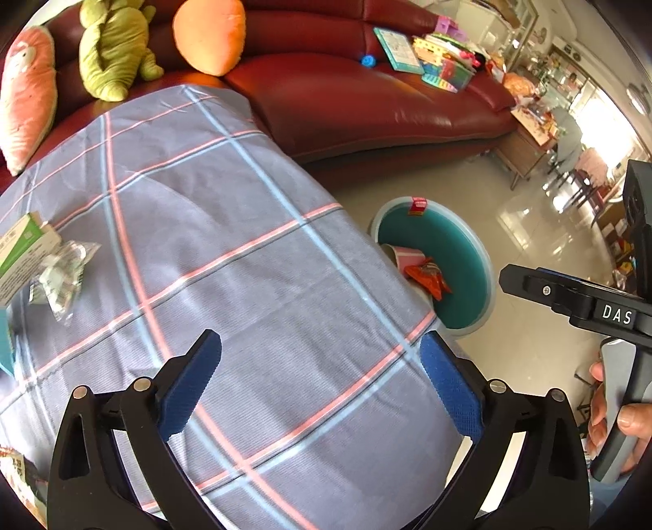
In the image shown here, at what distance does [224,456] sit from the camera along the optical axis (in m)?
0.131

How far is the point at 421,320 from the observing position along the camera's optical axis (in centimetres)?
21.4

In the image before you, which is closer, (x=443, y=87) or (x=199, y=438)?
(x=199, y=438)

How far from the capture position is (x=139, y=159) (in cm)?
24.0

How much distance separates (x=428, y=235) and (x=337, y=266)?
29.2cm

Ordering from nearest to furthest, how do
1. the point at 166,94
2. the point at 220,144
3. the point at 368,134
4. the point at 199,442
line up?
the point at 199,442 → the point at 220,144 → the point at 166,94 → the point at 368,134

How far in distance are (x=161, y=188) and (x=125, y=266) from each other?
0.313ft

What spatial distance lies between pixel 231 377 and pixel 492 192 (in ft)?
5.671

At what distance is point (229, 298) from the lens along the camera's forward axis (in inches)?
7.44

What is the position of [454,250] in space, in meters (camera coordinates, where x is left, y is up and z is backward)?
(-0.255, 0.027, -0.417)

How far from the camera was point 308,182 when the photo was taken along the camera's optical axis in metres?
0.267

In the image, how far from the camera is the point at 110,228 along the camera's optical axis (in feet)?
0.630

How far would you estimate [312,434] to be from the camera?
5.99 inches

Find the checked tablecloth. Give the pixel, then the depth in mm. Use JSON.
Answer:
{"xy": [228, 261], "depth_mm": 204}

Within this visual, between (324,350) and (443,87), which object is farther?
(443,87)

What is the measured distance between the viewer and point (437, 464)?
0.150 metres

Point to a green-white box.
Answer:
(22, 248)

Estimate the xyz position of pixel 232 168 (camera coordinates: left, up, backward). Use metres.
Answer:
(0.097, 0.109, -0.255)

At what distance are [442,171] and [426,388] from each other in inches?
53.16

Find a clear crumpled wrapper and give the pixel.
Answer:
[61, 273]
